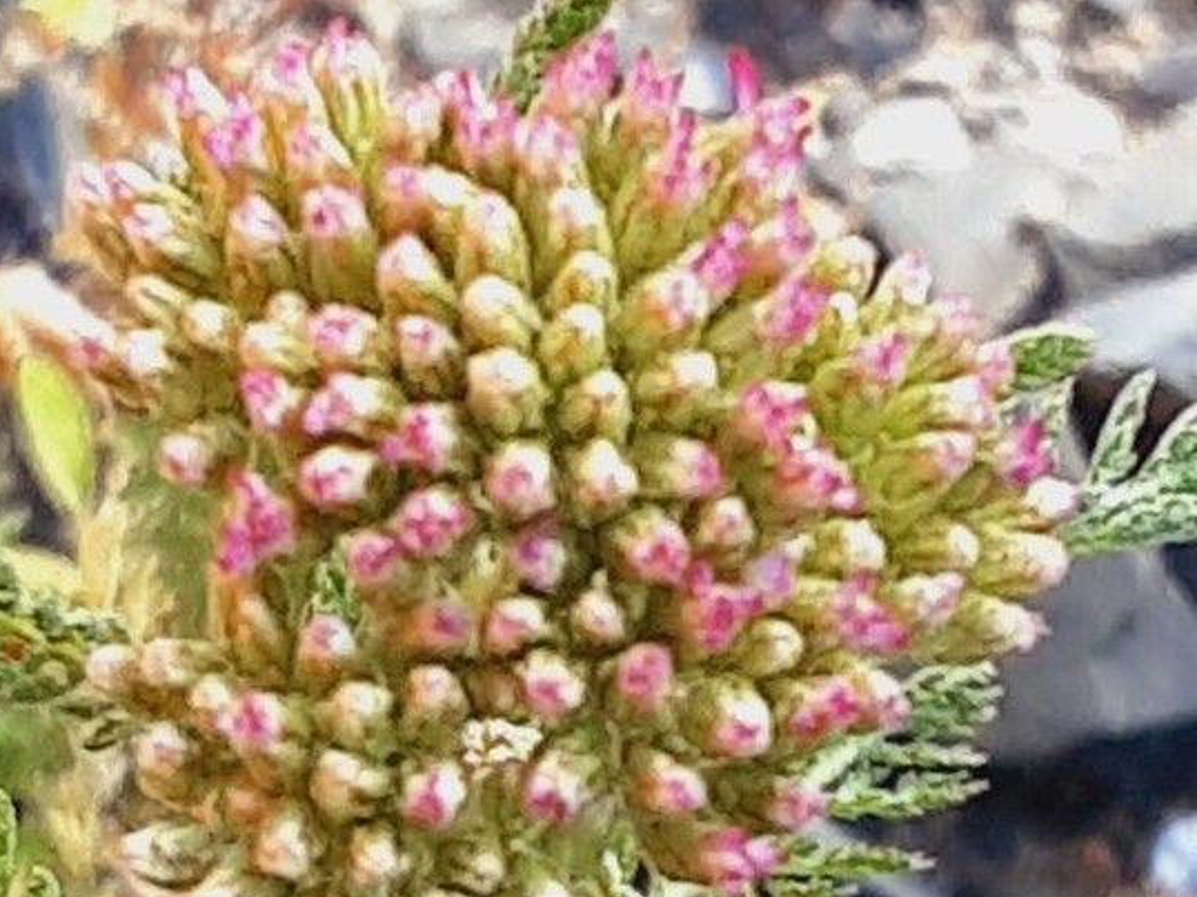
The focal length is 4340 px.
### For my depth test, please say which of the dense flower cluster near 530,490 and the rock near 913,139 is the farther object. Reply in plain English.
Looking at the dense flower cluster near 530,490 and the rock near 913,139, the one further back is the rock.

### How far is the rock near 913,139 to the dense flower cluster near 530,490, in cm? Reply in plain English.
From the rock near 913,139 to the dense flower cluster near 530,490 it is 20.8 centimetres.

